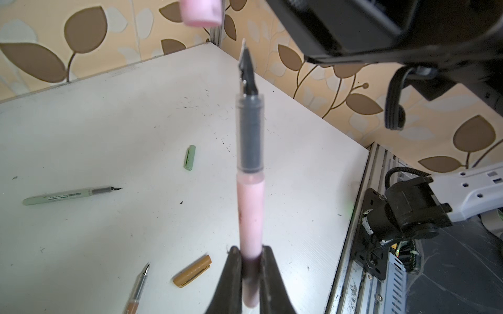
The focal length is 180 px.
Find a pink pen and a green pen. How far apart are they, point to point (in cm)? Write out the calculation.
Pink pen: at (249, 194), depth ≈ 7.4 cm
Green pen: at (84, 192), depth ≈ 28.8 cm
Gap across the image ≈ 27.7 cm
Depth gap = 28.8 − 7.4 = 21.4 cm
Total distance = √(gap across the image² + depth gap²) = √(27.7² + 21.4²) = 35.0 cm
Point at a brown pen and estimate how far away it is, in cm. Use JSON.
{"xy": [133, 303], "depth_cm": 23.3}
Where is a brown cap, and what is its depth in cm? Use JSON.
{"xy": [189, 274], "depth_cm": 26.4}
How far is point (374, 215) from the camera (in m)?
0.37
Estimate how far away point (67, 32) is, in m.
0.39
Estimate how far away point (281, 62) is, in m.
0.65
